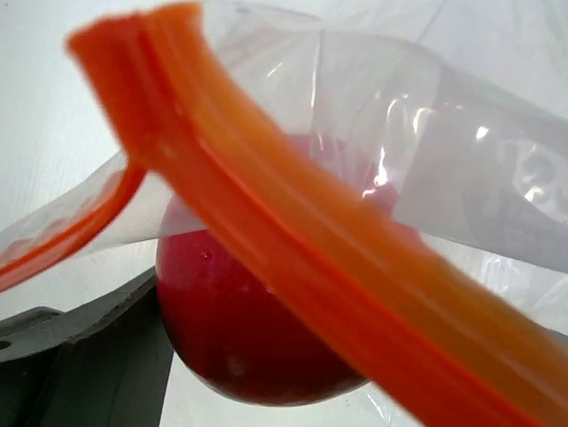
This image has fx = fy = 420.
What's the span of the fruit along its longest direction? Answer: 0.054 m end to end.
